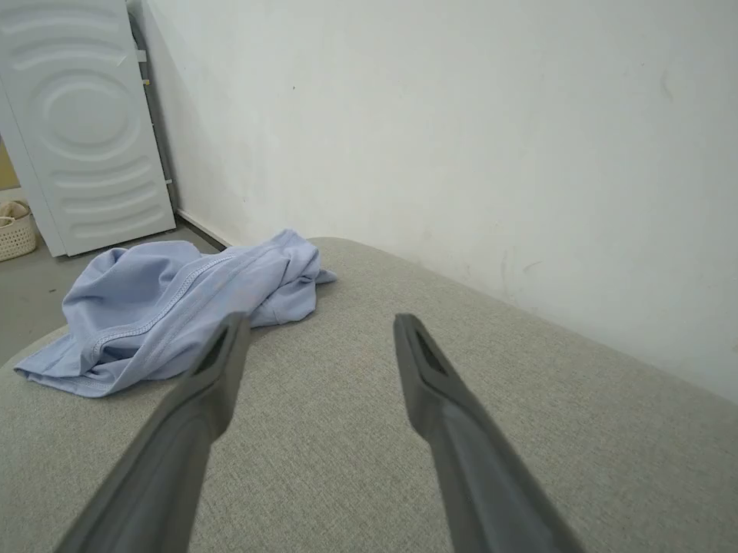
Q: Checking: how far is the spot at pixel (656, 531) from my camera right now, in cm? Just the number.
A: 22.0
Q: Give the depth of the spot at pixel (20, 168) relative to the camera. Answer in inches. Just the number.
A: 44.1
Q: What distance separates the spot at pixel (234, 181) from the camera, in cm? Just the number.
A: 114.4
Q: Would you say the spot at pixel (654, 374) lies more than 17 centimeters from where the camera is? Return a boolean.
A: True
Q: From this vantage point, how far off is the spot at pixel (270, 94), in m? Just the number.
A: 0.846
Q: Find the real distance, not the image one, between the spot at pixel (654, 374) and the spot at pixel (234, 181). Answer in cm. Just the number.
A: 110.1
